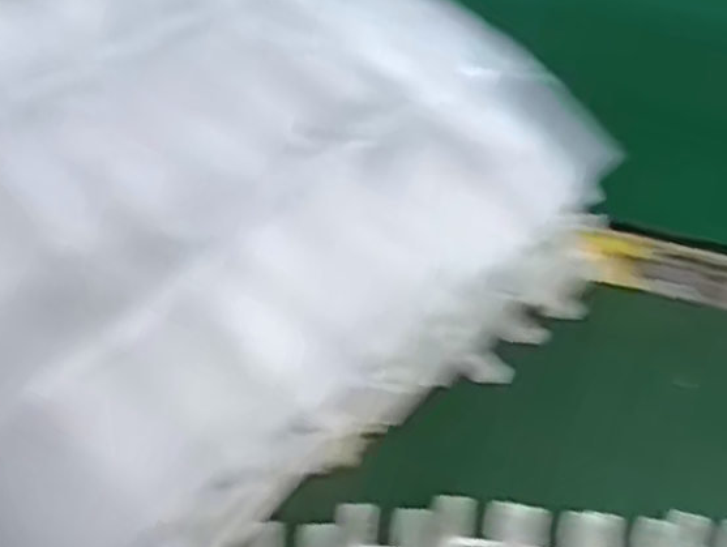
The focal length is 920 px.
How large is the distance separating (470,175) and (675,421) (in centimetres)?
22.7

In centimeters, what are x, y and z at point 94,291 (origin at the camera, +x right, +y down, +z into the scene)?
(-12.7, 0.9, 43.3)

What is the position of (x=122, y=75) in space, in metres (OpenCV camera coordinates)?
(-0.125, -0.102, 0.478)

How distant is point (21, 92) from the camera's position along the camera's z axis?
0.467m

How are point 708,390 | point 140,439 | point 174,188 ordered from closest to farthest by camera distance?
point 140,439 < point 174,188 < point 708,390

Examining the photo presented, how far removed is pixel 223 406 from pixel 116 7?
0.223 meters

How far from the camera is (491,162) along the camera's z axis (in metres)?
0.494

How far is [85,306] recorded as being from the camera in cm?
43.0

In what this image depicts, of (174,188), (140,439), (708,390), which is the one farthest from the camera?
(708,390)

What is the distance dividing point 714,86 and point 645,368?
0.610 ft

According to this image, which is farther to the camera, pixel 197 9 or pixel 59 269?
pixel 197 9

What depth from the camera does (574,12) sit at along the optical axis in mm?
607

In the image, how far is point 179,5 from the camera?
1.649ft

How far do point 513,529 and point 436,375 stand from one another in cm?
9.5

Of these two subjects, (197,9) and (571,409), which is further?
(571,409)

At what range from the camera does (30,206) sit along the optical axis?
44.0 centimetres

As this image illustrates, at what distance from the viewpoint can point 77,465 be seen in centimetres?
41.0

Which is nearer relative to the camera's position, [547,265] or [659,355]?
[547,265]

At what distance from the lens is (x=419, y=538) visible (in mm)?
488

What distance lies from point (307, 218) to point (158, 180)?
76 millimetres

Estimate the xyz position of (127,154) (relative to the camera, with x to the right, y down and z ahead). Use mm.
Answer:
(-118, -59, 460)

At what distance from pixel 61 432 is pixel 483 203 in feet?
0.780

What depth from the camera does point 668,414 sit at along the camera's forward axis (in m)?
0.590
